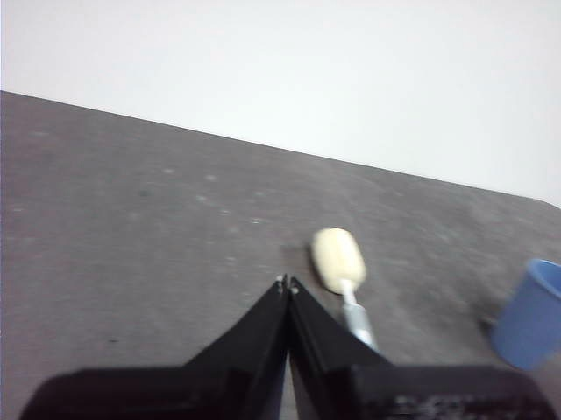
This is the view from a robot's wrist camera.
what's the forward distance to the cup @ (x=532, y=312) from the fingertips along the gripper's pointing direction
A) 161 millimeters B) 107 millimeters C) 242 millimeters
C)
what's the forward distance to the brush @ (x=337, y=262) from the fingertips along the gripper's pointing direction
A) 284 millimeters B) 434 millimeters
A)
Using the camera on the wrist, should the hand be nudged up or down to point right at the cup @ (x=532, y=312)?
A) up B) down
B)
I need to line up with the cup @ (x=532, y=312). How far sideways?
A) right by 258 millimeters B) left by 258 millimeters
A)
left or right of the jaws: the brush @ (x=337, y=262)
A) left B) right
B)
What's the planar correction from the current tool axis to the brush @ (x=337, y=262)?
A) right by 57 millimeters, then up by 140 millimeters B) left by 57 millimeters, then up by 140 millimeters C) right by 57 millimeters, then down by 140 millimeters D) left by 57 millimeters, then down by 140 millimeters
C)
